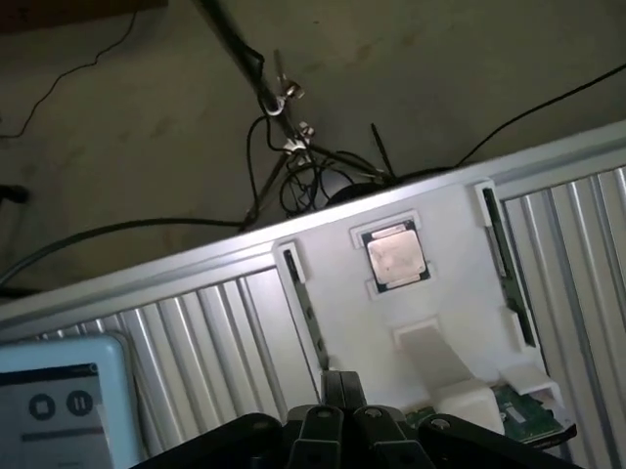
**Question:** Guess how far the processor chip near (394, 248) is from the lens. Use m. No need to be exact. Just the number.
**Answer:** 0.32

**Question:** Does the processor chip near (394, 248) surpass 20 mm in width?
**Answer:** Yes

